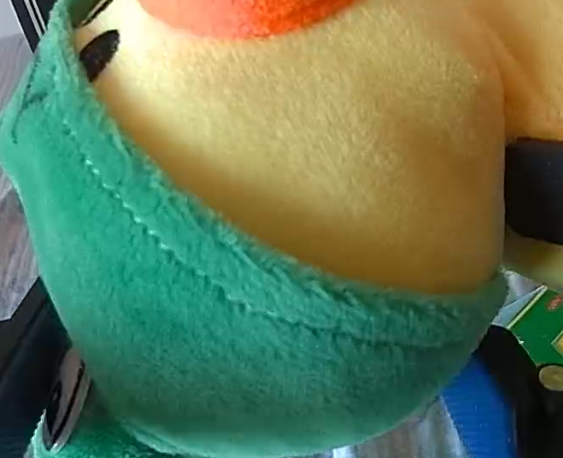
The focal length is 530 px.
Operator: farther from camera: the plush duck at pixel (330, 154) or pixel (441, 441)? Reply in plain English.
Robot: Pixel (441, 441) is the farther one.
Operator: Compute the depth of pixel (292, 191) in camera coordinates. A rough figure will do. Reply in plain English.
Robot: It's roughly 0.07 meters from the lens.
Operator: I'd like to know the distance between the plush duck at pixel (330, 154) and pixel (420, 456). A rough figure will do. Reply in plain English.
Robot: It comes to 0.23 meters.
